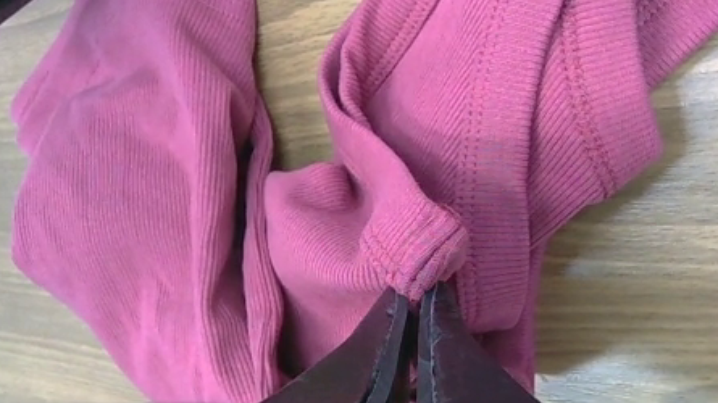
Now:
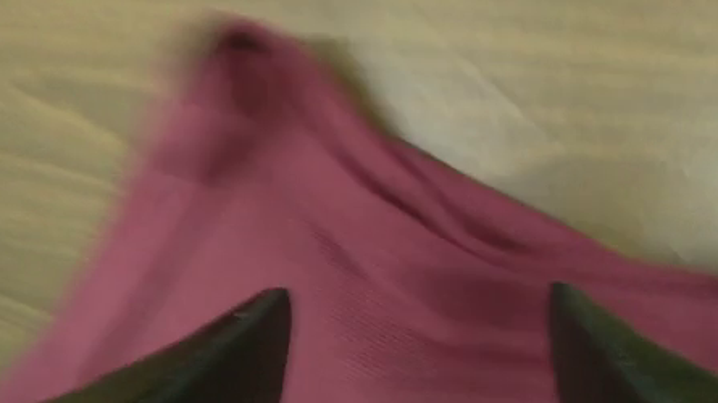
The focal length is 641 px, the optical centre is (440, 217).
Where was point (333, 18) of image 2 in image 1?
out of view
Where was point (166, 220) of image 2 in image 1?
out of view
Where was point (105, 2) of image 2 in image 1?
out of view
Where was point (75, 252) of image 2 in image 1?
out of view
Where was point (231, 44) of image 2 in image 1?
out of view
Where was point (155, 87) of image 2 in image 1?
out of view
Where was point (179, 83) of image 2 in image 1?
out of view
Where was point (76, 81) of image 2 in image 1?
out of view
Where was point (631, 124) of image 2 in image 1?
out of view
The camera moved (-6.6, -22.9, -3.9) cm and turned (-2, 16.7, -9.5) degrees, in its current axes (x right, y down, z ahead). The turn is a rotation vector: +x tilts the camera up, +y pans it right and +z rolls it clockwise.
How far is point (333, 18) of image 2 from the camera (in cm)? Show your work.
Match in image 1: out of view, so can't triangulate
Estimated depth ≈ 21.9 cm
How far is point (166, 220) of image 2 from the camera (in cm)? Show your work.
Match in image 1: out of view, so can't triangulate
Estimated depth ≈ 24.1 cm
